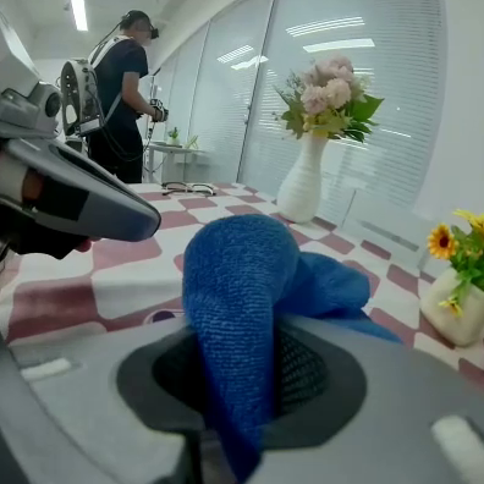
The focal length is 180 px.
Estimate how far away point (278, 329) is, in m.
0.09
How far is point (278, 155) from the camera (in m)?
1.04
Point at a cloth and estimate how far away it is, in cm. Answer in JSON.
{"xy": [248, 273], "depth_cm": 8.5}
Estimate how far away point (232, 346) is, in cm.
7.3
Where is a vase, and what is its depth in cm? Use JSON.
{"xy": [300, 191], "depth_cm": 38.2}
